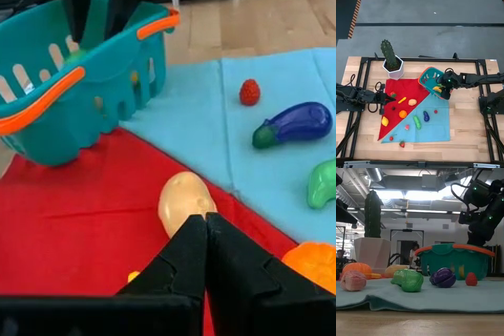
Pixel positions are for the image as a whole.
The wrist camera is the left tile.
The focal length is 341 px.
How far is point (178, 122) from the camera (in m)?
0.366
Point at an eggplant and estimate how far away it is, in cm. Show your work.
Pixel: (296, 124)
Endpoints: (255, 130), (332, 117)
Size in the image = √((332 − 255)² + (130 − 117)²) = 78 px
Physical size ≈ 6.8 cm
Depth = focal length × physical size / size in the image = 341 × 6.8 / 78 = 29.7 cm
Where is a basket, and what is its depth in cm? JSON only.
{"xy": [45, 85], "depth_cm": 26.5}
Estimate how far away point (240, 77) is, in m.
0.409
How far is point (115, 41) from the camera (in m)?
0.296
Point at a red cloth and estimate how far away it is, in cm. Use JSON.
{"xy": [65, 227], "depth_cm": 28.4}
